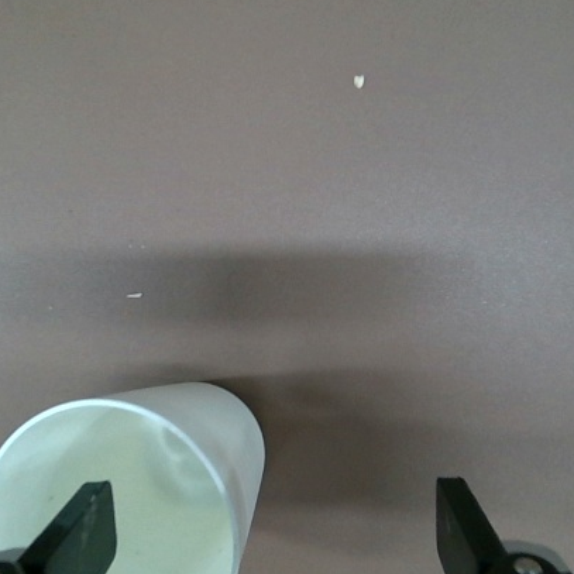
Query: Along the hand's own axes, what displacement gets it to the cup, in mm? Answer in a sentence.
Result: Travel 43 millimetres left, 37 millimetres down and 54 millimetres forward.
